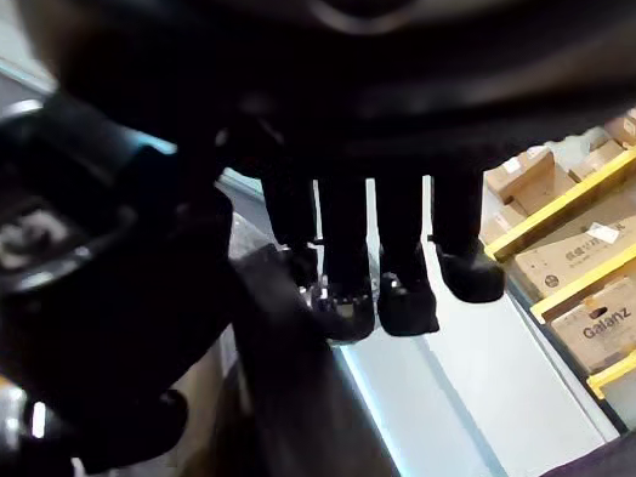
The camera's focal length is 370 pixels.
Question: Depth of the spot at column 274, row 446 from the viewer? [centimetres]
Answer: Roughly 6.9 cm

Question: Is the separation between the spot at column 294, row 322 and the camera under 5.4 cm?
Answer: No

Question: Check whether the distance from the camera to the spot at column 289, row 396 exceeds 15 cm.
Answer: No

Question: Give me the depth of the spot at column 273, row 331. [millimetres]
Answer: Roughly 82 mm

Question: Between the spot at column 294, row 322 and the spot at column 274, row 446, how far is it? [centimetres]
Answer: Roughly 2.6 cm

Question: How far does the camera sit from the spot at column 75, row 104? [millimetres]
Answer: Roughly 55 mm

